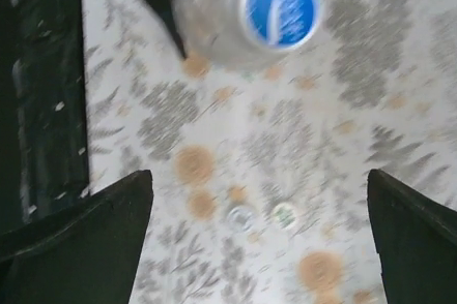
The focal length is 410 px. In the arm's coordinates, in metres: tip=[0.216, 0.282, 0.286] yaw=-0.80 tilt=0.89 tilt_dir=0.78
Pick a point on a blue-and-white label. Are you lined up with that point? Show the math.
Blue-and-white label: at (281, 3)
Going straight down, the gripper lands at: (263, 149)
Gap right in the picture ~ 0.007 m
Gap up in the picture ~ 0.059 m
Picture right, in the arm's axes = (cos(yaw), sin(yaw)) = (cos(-0.80), sin(-0.80)) = (0.697, -0.717)
Picture up, in the arm's axes = (-sin(yaw), cos(yaw)) = (0.717, 0.697)
Move = gap right * picture right + gap up * picture up = 0.007 * (0.697, -0.717) + 0.059 * (0.717, 0.697) = (0.047, 0.036) m
New position = tip + move = (0.216, 0.282) + (0.047, 0.036) = (0.263, 0.318) m
Distance to move = sqrt(0.047**2 + 0.036**2) = 0.059 m
Lined up (within 0.02 m)? 0.059 >= 0.02, so no
